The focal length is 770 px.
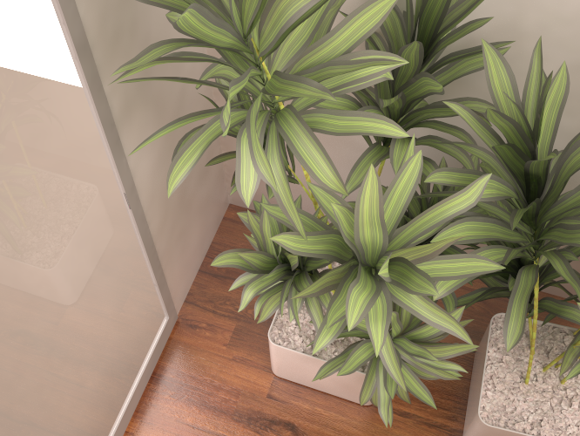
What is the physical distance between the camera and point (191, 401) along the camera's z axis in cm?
292

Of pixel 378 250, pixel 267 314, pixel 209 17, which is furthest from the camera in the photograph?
pixel 267 314

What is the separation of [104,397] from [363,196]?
1438mm

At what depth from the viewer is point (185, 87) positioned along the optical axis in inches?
100

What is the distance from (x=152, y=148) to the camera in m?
2.41

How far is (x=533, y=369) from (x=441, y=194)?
975 mm

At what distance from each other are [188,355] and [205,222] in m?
0.54

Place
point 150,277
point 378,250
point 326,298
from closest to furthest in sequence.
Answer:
point 378,250 < point 326,298 < point 150,277

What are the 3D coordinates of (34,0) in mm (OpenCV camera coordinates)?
(-531, -451, 1586)

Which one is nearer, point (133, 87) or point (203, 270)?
point (133, 87)

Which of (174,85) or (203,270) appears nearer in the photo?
(174,85)

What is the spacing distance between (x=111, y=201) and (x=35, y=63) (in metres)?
0.62

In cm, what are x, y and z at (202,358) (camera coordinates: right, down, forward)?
(-35, 56, 301)

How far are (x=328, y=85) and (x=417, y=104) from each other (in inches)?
24.1

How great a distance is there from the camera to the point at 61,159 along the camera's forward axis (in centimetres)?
186

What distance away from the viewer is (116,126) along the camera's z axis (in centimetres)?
212

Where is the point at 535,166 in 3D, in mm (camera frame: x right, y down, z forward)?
(560, -115, 1806)

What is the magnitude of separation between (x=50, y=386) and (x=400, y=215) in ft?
3.67

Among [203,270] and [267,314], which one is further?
[203,270]

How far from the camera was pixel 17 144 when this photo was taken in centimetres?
166

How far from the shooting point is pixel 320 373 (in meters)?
2.45

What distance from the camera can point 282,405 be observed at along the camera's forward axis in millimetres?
2906

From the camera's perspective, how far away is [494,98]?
1.86 meters
